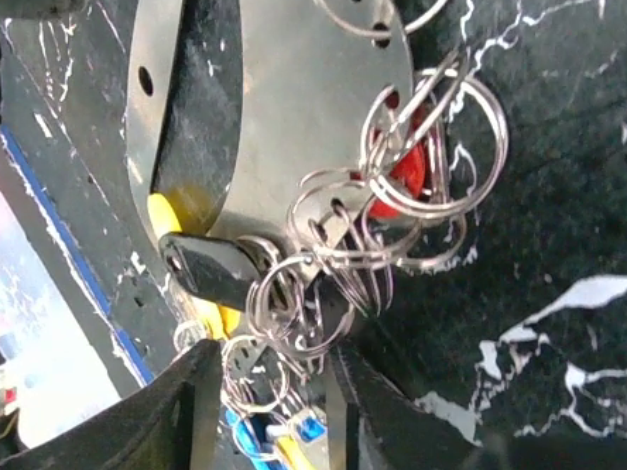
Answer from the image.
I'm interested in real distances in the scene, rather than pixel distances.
distance from the point at (295,62) to the point at (163,421):
2.8 inches
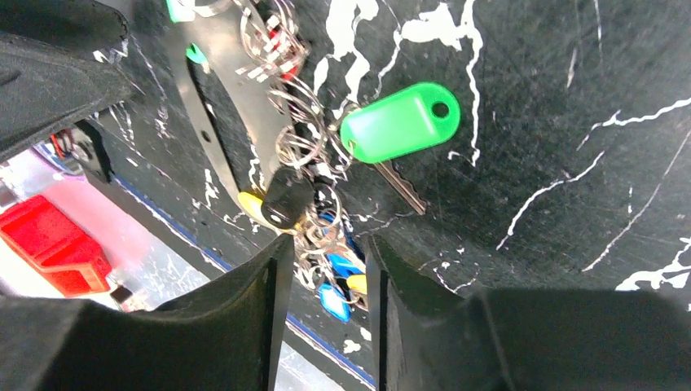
distance from the point at (508,180) to the point at (55,91):
6.8 inches
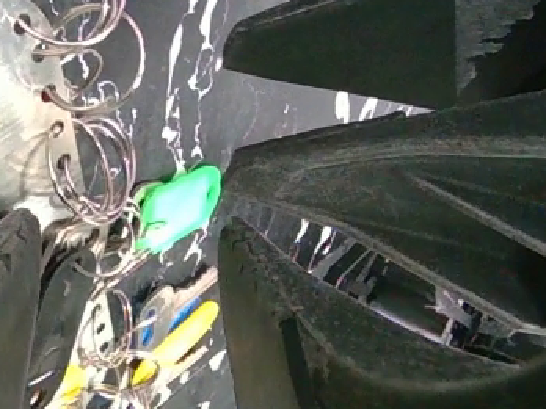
distance from the point at (132,251) to the point at (63,65):
2.8 inches
